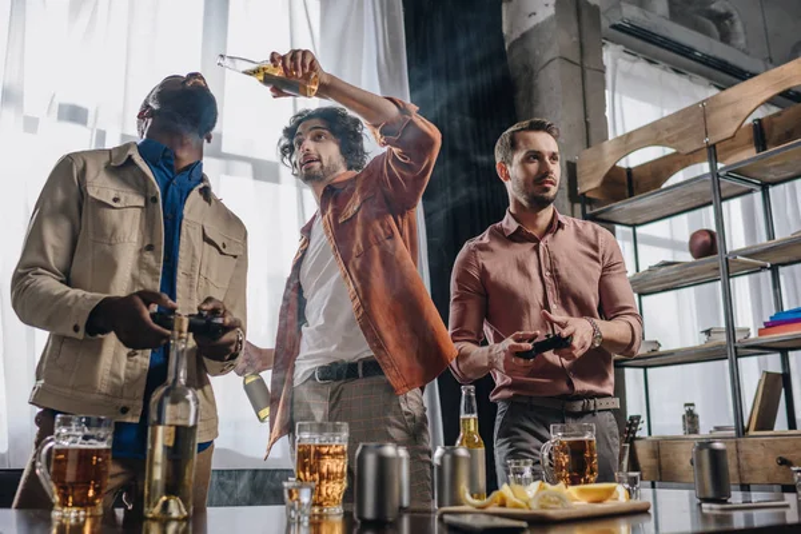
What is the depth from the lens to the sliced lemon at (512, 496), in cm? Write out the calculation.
Edge pixels: (501, 495), (528, 495)
Physical size across the view: about 3.1 cm
Apparent size = 528 - 501 = 27 px
Focal length: about 770 px
Depth = focal length * physical size / apparent size = 770 * 3.1 / 27 = 88.4 cm
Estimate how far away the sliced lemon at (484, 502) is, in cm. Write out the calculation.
Edge pixels: (463, 499), (503, 499)
Physical size across the view: about 4.9 cm
Apparent size = 503 - 463 = 40 px
Depth = focal length * physical size / apparent size = 770 * 4.9 / 40 = 94.3 cm
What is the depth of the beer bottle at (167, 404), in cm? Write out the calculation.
Edge pixels: (180, 314), (167, 520)
Physical size across the view: about 23.7 cm
Apparent size = sqrt((180 - 167)^2 + (520 - 314)^2) = 206 px
Depth = focal length * physical size / apparent size = 770 * 23.7 / 206 = 88.6 cm
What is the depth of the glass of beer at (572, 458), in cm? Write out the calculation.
Edge pixels: (569, 423), (569, 485)
Physical size across the view: about 10.3 cm
Apparent size = 485 - 423 = 62 px
Depth = focal length * physical size / apparent size = 770 * 10.3 / 62 = 127.9 cm
